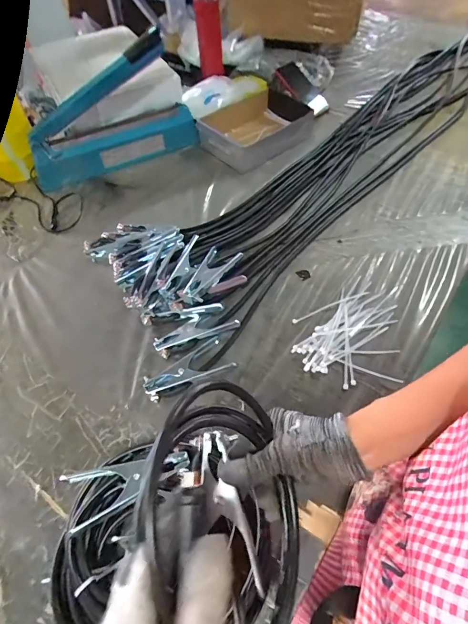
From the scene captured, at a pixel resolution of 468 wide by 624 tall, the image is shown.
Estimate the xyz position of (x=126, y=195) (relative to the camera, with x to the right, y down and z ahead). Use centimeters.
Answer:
(-25.3, -27.4, 85.9)

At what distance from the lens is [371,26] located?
1393 millimetres

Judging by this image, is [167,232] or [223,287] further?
[167,232]

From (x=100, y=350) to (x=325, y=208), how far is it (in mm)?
521

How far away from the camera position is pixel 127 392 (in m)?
0.547

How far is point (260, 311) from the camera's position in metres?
0.628

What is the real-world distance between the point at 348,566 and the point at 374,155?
82.1cm

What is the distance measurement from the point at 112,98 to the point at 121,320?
23.15 inches

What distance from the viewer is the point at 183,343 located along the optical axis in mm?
570

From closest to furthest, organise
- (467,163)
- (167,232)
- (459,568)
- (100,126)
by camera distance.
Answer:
(459,568) < (167,232) < (467,163) < (100,126)

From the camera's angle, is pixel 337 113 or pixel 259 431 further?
pixel 337 113

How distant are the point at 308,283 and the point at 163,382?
311 mm

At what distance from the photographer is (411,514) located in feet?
0.837

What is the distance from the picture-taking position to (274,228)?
0.734 m

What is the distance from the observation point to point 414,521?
0.810 feet

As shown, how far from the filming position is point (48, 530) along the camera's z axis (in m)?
0.445

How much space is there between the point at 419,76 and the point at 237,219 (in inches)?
29.18

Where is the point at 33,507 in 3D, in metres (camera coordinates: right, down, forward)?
(-0.253, 0.246, 0.461)

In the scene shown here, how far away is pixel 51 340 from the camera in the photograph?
1.961ft

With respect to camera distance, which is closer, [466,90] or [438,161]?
[438,161]

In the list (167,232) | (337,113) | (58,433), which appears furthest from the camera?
(337,113)

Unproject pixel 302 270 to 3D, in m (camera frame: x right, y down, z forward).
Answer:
(0.127, -0.076, 0.672)

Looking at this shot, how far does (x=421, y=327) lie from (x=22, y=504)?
2.182 ft
